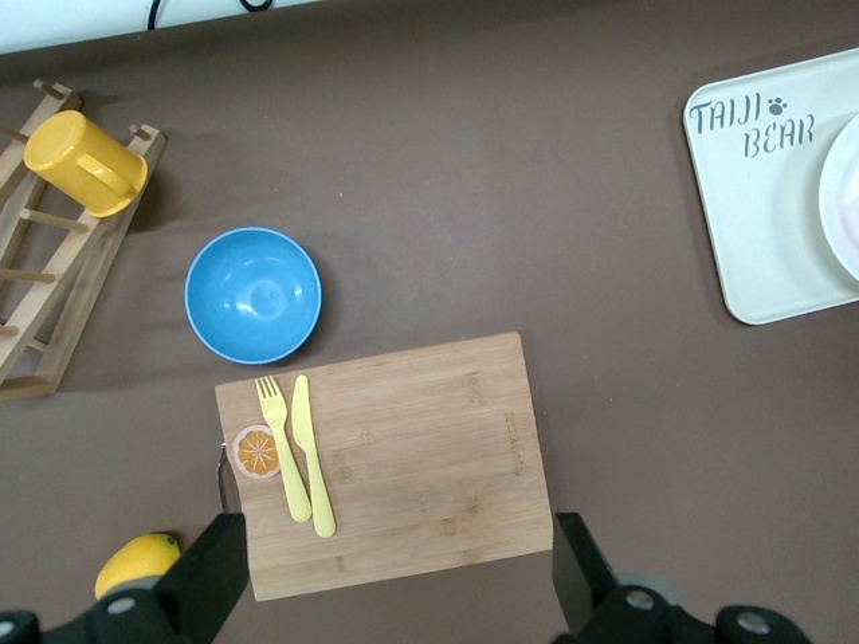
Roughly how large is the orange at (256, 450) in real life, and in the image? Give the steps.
Real size ≈ 5.6 cm
Endpoints: (256, 425), (256, 478)
Size in pixels = 478 - 425 = 53 px
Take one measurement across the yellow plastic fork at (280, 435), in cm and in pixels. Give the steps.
Real size ≈ 15.9 cm
Endpoints: (266, 376), (302, 521)
Size in pixels = √((302 - 266)² + (521 - 376)²) = 149 px
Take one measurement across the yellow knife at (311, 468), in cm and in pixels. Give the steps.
Real size ≈ 16.6 cm
Endpoints: (295, 382), (325, 536)
Size in pixels = √((325 - 295)² + (536 - 382)²) = 157 px
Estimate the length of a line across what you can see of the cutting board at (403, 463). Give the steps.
Real size ≈ 32.3 cm
Endpoints: (239, 492), (538, 440)
Size in pixels = √((538 - 239)² + (492 - 440)²) = 303 px
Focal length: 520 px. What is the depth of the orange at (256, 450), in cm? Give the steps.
Depth = focal length · real size / size in pixels = 520 · 5.6 / 53 = 54.9 cm
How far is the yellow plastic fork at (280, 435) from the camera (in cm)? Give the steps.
Depth = focal length · real size / size in pixels = 520 · 15.9 / 149 = 55.5 cm
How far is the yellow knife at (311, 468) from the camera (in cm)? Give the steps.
Depth = focal length · real size / size in pixels = 520 · 16.6 / 157 = 55.0 cm
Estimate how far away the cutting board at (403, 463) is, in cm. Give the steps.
Depth = focal length · real size / size in pixels = 520 · 32.3 / 303 = 55.4 cm
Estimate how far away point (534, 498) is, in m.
0.56
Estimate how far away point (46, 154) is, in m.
0.45
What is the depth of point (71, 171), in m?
0.45
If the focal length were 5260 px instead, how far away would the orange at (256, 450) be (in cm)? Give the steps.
Depth = focal length · real size / size in pixels = 5260 · 5.6 / 53 = 555.8 cm
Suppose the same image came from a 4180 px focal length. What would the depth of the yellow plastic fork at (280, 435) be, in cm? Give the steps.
Depth = focal length · real size / size in pixels = 4180 · 15.9 / 149 = 446.1 cm
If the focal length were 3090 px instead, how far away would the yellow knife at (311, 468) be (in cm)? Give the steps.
Depth = focal length · real size / size in pixels = 3090 · 16.6 / 157 = 326.7 cm
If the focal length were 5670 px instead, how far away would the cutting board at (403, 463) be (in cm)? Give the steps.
Depth = focal length · real size / size in pixels = 5670 · 32.3 / 303 = 604.4 cm
